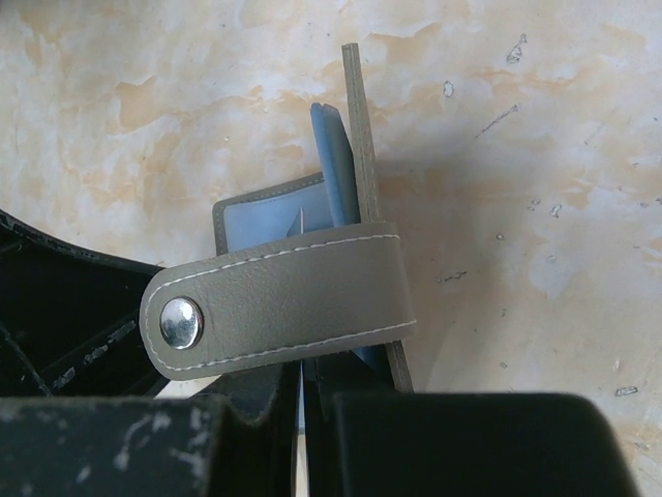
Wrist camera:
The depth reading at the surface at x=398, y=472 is 0.030m.
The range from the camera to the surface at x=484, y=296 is 0.156m.
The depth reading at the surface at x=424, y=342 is 0.164m.
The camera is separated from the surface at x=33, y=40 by 0.285m.
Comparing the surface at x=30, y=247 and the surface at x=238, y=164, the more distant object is the surface at x=238, y=164.
